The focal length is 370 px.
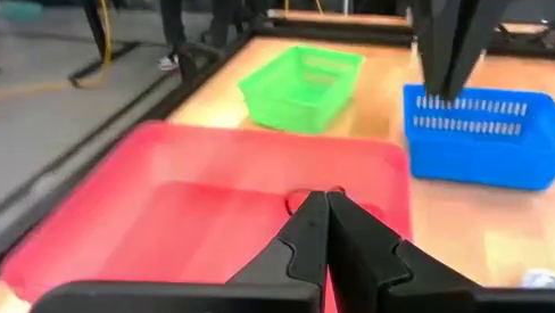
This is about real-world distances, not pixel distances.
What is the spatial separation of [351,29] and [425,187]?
0.445m

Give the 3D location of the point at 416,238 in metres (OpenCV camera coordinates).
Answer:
(0.121, 0.071, 0.319)

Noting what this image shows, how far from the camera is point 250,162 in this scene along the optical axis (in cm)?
36.3

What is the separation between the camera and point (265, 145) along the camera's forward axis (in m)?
0.350

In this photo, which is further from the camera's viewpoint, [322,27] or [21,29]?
[21,29]

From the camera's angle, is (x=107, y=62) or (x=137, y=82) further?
(x=107, y=62)

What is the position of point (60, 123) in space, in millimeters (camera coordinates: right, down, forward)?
(-1362, -209, 2314)

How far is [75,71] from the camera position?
2.953 metres

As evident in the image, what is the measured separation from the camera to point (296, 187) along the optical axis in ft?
1.192

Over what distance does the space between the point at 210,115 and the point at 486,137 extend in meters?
0.347

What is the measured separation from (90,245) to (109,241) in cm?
1.9

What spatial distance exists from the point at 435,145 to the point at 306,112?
0.139 m

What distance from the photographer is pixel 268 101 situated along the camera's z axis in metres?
0.432

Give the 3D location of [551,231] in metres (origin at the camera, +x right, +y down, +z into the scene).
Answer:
(0.237, 0.065, 0.314)

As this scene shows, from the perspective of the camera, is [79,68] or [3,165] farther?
[79,68]

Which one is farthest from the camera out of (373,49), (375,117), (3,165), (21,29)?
(21,29)

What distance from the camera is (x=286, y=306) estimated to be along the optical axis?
3.6 centimetres

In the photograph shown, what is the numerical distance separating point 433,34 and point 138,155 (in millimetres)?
289

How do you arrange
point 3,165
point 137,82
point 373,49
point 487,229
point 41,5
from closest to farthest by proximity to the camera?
point 487,229 < point 373,49 < point 3,165 < point 137,82 < point 41,5

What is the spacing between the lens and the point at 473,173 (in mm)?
359

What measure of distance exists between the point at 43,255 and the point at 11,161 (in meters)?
2.177

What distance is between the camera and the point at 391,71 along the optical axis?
58.2 centimetres

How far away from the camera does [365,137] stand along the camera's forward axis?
1.453ft
